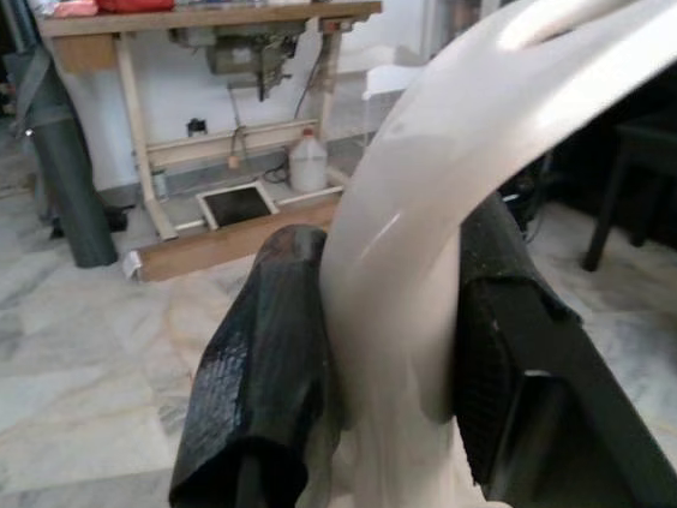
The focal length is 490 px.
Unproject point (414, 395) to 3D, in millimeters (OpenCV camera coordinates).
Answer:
(11, 20, 71)

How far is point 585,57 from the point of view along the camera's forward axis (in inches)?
2.96

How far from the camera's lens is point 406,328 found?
0.216 ft

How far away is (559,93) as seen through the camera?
77 millimetres

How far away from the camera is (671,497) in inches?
2.93

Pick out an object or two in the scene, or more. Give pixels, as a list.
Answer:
- dustpan handle [466, 168]

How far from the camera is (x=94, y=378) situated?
42.97 inches

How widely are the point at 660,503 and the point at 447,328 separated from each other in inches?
1.61

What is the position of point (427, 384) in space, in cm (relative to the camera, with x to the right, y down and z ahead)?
(1.3, 1.9, 7.0)

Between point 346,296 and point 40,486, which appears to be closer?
point 346,296

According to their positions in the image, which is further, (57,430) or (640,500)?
(57,430)

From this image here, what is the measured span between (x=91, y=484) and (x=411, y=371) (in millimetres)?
1021

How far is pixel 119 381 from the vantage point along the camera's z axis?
1085mm

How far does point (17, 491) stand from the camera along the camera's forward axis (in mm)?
872

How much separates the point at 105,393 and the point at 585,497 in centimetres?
115.0

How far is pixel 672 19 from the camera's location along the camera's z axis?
7.3 cm

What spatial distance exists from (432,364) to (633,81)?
52 mm
